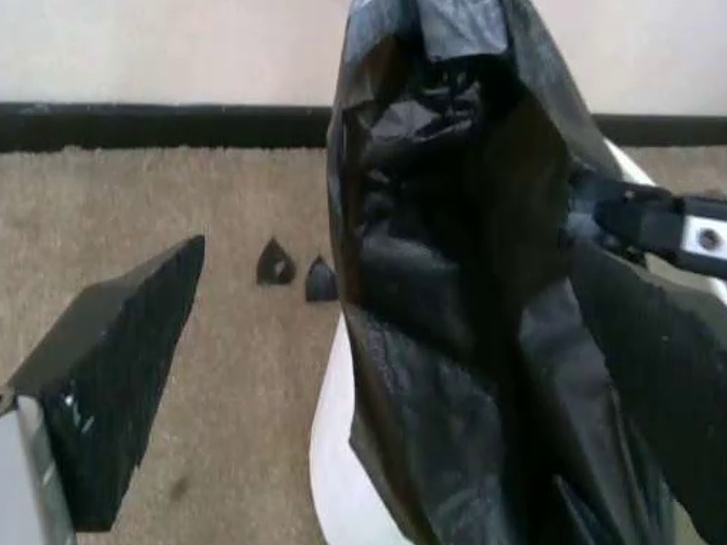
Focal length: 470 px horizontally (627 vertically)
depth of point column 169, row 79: 19.6 inches
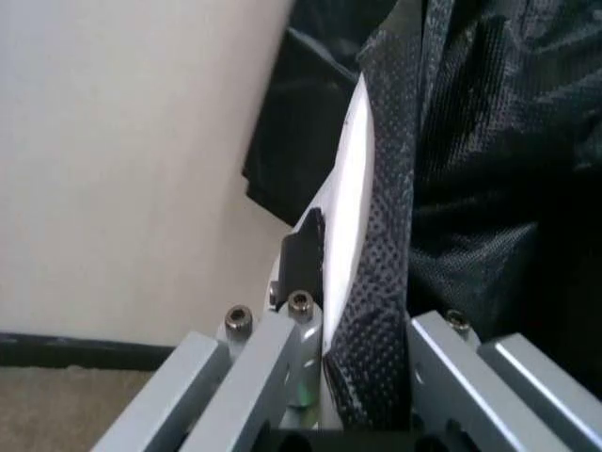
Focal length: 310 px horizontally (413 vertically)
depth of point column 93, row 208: 15.2 inches
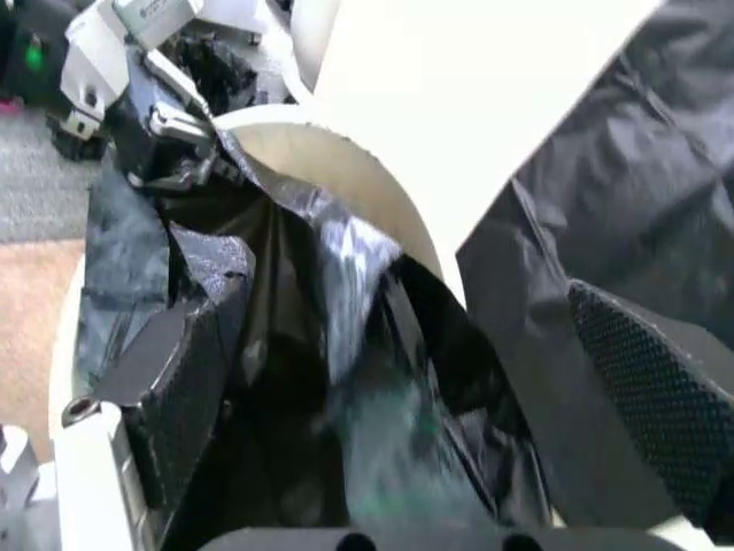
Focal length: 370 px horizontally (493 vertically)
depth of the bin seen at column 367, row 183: 11.5 inches
